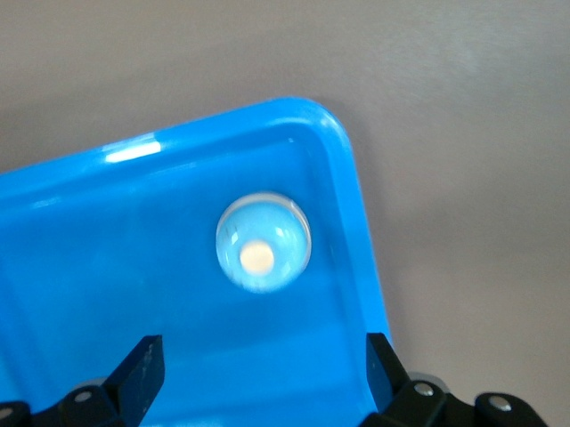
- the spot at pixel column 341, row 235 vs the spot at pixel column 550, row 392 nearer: the spot at pixel column 341, row 235
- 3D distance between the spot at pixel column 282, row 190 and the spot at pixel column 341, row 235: 50 mm
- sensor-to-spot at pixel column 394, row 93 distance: 218 mm
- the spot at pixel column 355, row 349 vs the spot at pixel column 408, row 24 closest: the spot at pixel column 408, row 24
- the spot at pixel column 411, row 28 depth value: 209 mm
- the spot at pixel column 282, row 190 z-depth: 232 mm
